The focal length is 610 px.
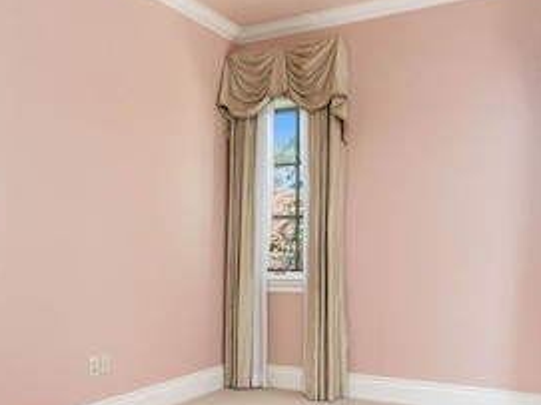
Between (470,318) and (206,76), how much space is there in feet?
8.58

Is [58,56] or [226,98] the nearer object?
[58,56]

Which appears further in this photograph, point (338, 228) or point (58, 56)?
point (338, 228)

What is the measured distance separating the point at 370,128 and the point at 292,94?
2.07ft

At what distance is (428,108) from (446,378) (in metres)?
1.87

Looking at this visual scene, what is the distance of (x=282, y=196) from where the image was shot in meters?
4.97

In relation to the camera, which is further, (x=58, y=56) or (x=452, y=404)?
(x=452, y=404)

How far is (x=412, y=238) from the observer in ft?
14.2

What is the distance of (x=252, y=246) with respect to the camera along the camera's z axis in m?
4.71

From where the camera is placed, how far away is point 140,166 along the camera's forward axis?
159 inches

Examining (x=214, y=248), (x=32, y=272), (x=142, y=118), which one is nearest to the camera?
(x=32, y=272)

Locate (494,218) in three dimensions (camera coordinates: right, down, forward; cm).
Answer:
(147, 11, 407)

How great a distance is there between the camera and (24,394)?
3159mm

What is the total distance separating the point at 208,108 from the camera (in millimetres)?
4788

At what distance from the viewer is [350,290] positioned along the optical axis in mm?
4514

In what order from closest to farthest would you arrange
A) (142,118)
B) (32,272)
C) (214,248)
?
(32,272), (142,118), (214,248)

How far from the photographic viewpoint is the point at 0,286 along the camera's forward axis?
3.07 metres

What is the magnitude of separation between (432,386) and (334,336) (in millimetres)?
748

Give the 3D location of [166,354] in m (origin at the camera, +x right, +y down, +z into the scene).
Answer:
(-0.72, 1.06, 4.21)

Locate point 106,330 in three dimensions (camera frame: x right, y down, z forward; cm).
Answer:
(-100, 79, 372)

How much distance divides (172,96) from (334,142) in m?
1.21

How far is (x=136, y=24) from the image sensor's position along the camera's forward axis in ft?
13.3

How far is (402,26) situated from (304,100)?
861 millimetres
